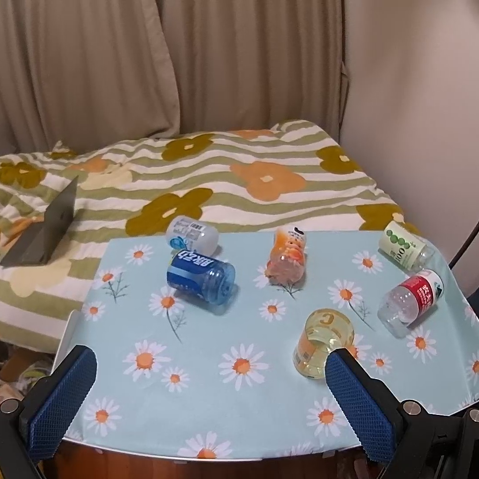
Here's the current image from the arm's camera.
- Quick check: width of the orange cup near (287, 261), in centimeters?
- Close to 5.6 cm.
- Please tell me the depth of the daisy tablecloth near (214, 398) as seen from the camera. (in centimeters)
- 31.7 cm.
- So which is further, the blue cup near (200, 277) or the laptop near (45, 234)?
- The laptop, I'd say.
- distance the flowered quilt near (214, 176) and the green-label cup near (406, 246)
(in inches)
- 28.7 in or so.
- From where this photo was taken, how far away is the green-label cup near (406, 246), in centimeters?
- It's about 40.2 cm away.
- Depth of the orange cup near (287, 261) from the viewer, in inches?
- Depth: 15.6 in.
